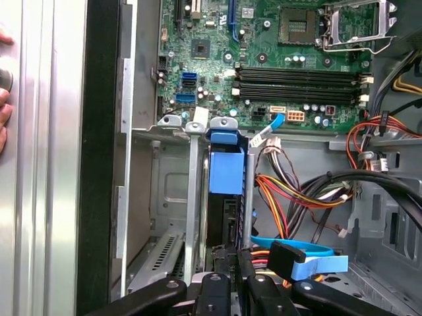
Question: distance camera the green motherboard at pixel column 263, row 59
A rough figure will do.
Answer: It's roughly 30 cm from the lens.

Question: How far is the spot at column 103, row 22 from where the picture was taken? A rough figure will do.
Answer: Close to 15 cm.

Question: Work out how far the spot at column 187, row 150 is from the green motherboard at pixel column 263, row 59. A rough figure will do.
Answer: It's about 14 cm.

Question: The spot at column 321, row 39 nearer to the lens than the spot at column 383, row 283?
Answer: Nope

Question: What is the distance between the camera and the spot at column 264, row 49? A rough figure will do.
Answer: 30 cm.

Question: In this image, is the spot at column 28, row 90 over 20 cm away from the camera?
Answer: Yep

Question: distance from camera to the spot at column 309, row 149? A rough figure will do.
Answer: About 31 cm.

